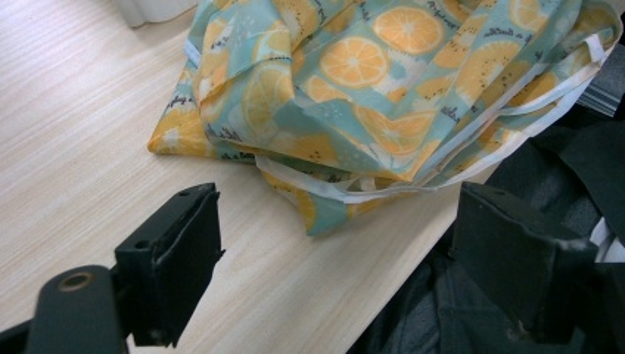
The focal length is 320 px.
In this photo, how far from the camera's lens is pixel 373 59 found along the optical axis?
22.8 centimetres

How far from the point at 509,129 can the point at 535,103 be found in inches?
1.27

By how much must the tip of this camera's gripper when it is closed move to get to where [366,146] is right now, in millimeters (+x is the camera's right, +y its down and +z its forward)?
(15, -21, 33)

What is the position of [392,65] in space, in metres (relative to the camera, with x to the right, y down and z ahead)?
(0.057, -0.079, 0.226)

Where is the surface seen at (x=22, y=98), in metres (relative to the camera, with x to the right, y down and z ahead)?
(-0.194, -0.053, 0.212)

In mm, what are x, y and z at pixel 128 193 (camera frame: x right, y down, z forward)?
(-104, 9, 180)

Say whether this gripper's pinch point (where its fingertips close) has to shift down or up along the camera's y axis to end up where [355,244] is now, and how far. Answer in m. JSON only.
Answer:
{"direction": "down", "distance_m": 0.028}

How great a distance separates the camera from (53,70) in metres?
0.224

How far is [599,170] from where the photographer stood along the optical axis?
254 millimetres

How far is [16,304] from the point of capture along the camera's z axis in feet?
0.502

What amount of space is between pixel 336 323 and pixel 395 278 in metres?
0.037

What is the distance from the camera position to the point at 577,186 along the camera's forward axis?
25.4 cm

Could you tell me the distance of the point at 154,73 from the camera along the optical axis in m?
0.223

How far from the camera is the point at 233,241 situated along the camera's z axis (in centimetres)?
16.8

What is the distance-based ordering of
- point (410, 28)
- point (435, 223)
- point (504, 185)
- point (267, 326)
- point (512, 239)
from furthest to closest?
point (504, 185) → point (410, 28) → point (435, 223) → point (267, 326) → point (512, 239)

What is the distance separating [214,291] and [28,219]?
113mm

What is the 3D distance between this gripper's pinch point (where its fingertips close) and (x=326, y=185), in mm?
37

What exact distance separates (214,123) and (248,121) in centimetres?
2.1

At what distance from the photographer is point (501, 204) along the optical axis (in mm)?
79

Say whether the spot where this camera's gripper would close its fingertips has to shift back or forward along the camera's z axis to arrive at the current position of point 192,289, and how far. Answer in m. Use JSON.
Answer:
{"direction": "back", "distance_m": 0.032}

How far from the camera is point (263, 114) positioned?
0.117 metres

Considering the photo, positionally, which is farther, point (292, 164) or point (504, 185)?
point (504, 185)

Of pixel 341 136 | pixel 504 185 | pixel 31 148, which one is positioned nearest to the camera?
pixel 341 136

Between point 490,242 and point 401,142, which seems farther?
point 401,142

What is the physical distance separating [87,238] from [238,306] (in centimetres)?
9.0

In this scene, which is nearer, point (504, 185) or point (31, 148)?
point (31, 148)

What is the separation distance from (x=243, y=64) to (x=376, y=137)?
0.245ft
